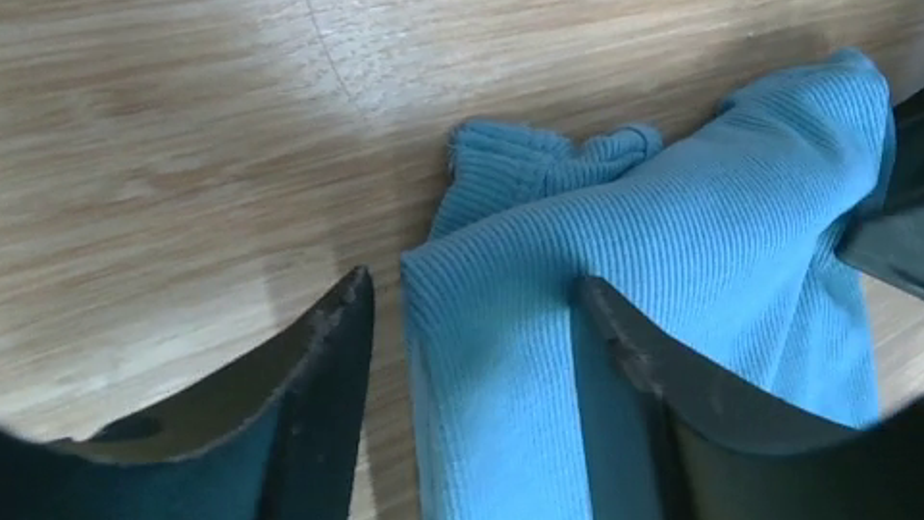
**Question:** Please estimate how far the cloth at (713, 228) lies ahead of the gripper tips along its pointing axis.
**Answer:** 17 mm

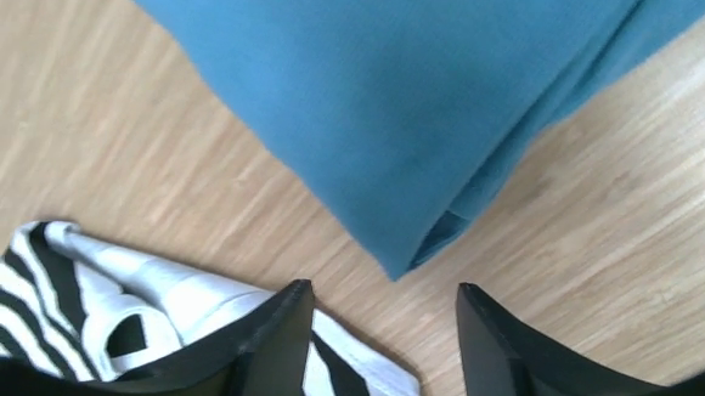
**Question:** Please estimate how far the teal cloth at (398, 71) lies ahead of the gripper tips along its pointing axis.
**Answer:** 41 mm

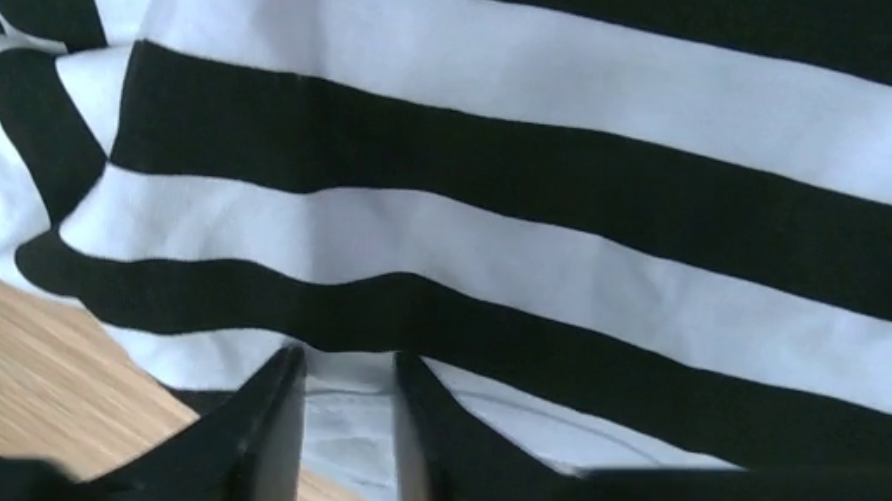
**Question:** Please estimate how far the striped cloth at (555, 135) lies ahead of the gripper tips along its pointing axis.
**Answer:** 30 mm

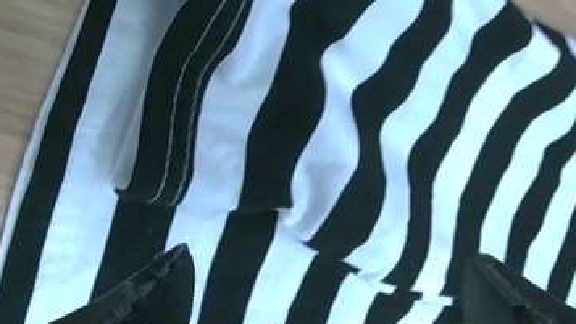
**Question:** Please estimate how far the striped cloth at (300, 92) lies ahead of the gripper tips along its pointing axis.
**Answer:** 70 mm

